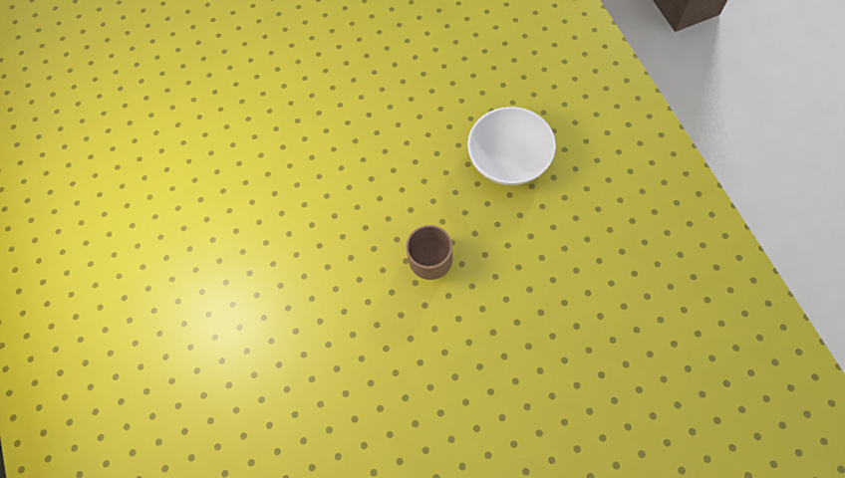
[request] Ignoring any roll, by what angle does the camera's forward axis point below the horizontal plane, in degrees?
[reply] 68°.
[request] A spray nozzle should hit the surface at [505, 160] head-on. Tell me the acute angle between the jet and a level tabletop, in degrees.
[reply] 90°.
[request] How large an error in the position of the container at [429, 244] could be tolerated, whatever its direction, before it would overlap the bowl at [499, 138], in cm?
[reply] 10.2 cm.
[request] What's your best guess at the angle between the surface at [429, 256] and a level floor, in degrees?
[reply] 0°.
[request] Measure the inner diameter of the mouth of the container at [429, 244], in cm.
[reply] 5.5 cm.
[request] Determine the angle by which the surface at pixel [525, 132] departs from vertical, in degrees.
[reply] 52°.
